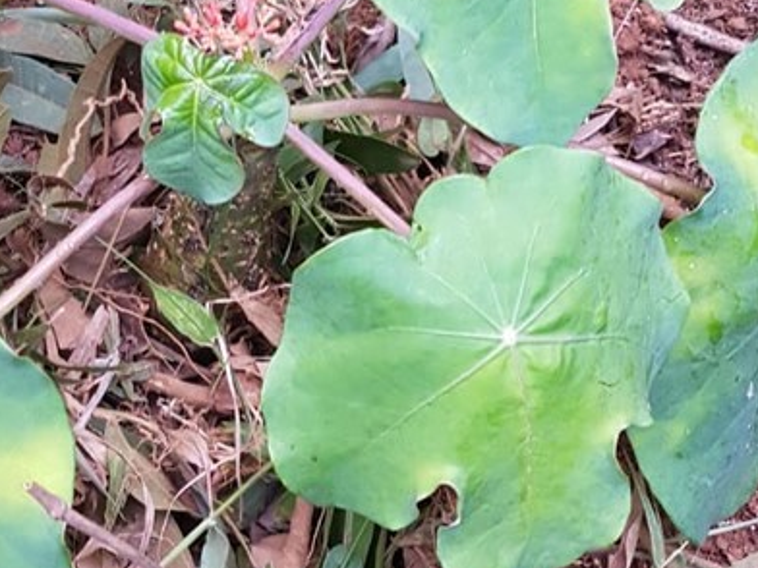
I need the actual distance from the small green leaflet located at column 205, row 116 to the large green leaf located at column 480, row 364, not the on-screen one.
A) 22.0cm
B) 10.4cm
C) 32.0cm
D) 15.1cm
D
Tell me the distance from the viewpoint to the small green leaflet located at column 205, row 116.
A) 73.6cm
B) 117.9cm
A
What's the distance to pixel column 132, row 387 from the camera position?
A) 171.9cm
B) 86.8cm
B
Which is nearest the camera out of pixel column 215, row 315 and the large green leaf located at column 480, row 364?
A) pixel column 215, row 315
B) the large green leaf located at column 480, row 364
B
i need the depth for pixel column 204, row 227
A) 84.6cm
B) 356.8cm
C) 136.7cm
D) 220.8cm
A
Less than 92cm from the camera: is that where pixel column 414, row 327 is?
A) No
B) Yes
B
